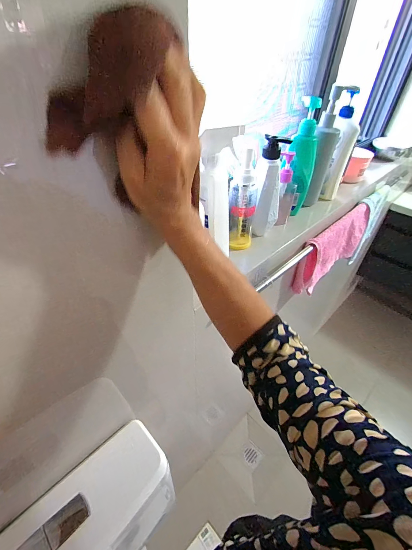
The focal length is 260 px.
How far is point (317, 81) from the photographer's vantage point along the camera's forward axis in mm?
633

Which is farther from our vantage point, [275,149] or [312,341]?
[312,341]

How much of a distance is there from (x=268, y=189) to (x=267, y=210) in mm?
44

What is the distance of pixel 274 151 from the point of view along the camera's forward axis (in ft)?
1.665

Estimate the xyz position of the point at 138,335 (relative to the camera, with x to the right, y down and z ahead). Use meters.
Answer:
(-0.341, 0.310, 1.338)

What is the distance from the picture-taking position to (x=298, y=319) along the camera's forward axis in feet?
5.913

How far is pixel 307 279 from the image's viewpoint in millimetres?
727

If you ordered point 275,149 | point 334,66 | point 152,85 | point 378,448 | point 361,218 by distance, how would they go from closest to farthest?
point 152,85 < point 378,448 < point 275,149 < point 334,66 < point 361,218

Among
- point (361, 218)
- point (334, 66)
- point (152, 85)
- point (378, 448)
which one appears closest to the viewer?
point (152, 85)

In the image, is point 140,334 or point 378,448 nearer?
point 378,448

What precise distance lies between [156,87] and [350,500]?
1.041 ft

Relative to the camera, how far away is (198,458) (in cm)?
122.6

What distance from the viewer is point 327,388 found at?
0.258m

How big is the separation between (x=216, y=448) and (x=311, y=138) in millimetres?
1285

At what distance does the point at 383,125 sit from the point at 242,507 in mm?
1662

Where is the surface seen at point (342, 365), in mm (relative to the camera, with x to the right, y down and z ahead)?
(901, 599, 1740)

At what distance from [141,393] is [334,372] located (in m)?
1.300

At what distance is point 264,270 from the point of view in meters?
0.555

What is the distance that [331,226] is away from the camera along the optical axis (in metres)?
0.716

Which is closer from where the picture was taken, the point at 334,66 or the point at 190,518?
the point at 334,66

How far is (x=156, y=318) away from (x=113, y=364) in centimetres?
31.1

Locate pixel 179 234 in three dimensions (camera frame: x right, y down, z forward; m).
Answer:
(-0.025, -0.038, 0.247)

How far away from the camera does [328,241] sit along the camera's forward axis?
697 millimetres
